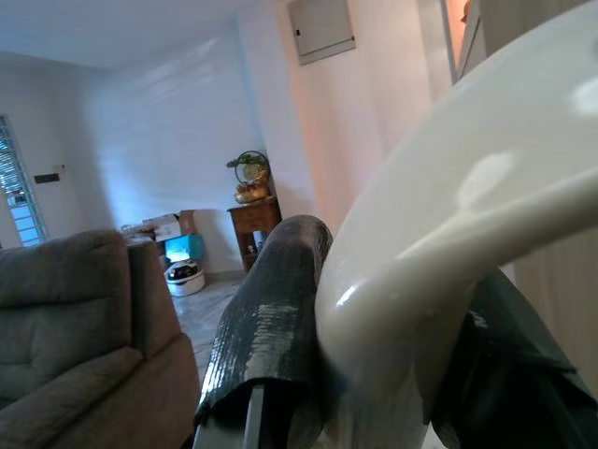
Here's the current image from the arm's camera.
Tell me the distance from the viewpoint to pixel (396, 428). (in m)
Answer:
0.067 m.
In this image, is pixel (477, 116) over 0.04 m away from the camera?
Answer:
Yes
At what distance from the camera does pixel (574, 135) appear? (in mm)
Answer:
Maybe 60 mm.
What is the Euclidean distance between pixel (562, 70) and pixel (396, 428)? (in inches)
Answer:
My estimate is 2.7 in.
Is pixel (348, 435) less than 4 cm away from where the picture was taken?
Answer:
No
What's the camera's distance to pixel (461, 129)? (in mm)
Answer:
That's 70 mm.
